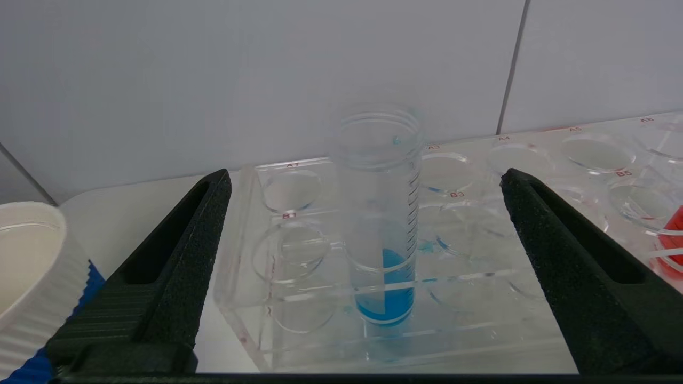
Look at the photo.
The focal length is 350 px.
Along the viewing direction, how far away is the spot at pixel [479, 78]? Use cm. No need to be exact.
27 cm
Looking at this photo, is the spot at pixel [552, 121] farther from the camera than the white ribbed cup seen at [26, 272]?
yes
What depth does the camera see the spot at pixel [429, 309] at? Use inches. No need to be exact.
7 in
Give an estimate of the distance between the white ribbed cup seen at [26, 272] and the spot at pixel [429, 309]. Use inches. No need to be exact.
7 in
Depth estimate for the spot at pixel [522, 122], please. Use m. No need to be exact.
0.30 m
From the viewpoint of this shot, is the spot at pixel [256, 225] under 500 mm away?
yes
